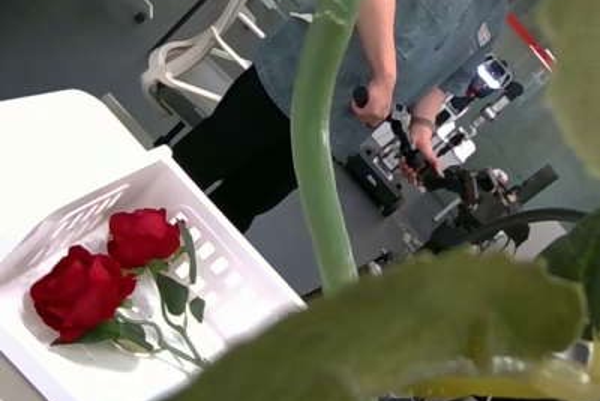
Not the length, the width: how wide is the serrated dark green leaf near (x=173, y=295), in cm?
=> I'd put it at 2.9 cm.
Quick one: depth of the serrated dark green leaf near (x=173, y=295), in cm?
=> It's 64.0 cm away.
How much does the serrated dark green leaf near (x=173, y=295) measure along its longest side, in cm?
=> It measures roughly 4.5 cm.
